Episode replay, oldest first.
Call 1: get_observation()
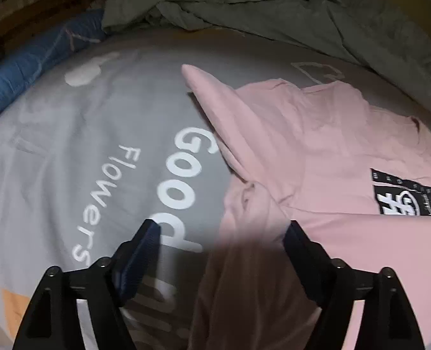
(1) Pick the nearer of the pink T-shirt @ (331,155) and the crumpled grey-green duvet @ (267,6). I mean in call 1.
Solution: the pink T-shirt
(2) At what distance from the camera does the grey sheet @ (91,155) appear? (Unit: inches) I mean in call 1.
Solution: 6 inches
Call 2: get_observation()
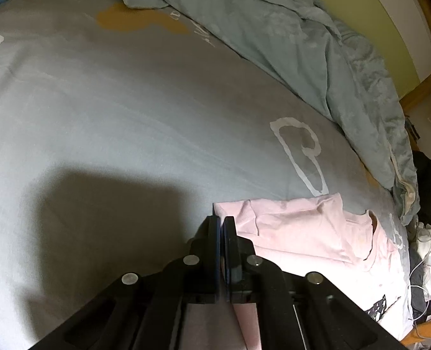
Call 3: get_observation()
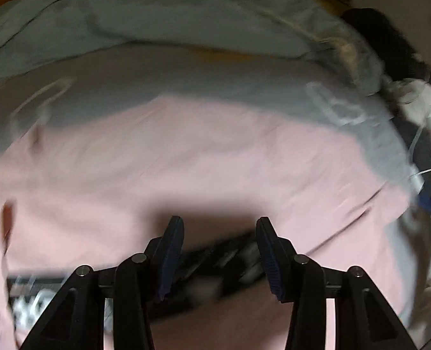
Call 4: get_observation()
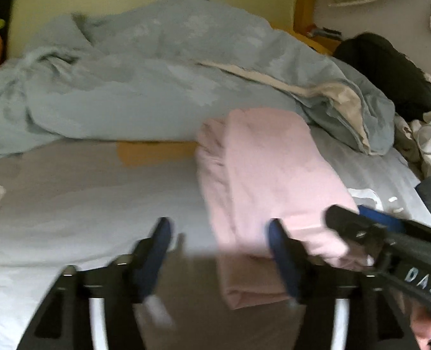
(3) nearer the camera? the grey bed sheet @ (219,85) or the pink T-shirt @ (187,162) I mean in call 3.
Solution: the pink T-shirt
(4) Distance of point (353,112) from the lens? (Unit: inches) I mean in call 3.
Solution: 11 inches
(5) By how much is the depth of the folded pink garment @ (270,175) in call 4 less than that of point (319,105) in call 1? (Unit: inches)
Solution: 2 inches
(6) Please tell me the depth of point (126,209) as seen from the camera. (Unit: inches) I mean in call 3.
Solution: 5 inches
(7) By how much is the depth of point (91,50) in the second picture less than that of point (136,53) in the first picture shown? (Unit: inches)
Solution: 6 inches
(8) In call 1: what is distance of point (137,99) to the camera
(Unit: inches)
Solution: 7 inches
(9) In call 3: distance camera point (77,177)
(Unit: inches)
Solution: 5 inches
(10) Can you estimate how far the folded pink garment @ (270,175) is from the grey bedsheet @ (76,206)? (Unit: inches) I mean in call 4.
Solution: 8 inches
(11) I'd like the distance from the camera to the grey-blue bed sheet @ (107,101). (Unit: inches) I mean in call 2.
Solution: 4 inches
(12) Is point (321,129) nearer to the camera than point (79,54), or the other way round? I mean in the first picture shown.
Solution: point (321,129)
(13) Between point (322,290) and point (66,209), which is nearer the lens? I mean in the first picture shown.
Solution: point (322,290)
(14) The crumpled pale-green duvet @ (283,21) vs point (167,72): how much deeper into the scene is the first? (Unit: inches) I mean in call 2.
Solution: 5 inches
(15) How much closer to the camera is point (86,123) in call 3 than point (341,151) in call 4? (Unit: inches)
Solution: 4 inches
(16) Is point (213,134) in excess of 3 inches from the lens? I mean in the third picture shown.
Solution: yes
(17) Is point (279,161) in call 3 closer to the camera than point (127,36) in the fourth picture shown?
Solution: yes
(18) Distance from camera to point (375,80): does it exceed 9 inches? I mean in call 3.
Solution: yes
